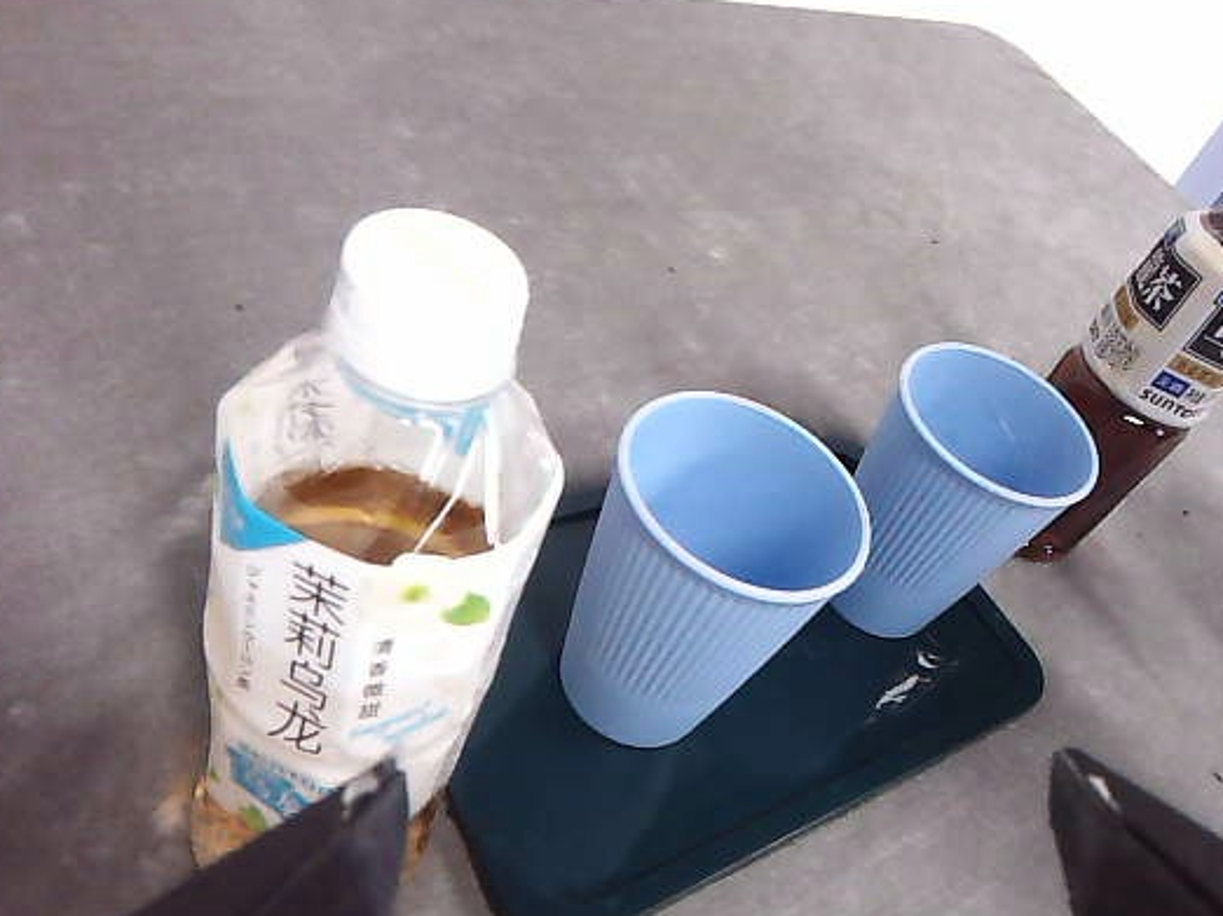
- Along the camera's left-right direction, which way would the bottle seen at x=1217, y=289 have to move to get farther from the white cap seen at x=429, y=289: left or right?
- Right.
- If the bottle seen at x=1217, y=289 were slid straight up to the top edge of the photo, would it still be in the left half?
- No.
